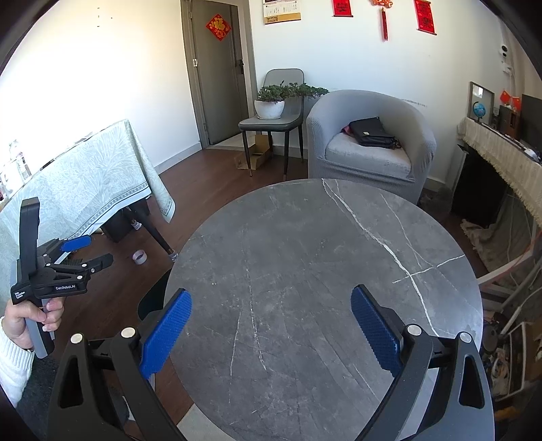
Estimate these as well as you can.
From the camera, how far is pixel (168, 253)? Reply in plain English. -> Along the camera's viewing axis, pixel (168, 253) is 923 millimetres out.
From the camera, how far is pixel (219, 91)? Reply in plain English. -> Along the camera's viewing axis, pixel (219, 91) is 2112 millimetres out.
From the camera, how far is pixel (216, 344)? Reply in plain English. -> Along the camera's viewing axis, pixel (216, 344) is 197 millimetres out.
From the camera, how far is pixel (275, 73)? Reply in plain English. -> Along the camera's viewing axis, pixel (275, 73) is 1347 millimetres out.
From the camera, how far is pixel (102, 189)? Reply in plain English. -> Along the camera's viewing axis, pixel (102, 189) is 510 millimetres out.
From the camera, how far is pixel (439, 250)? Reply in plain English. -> Along the camera's viewing axis, pixel (439, 250) is 260 millimetres out.
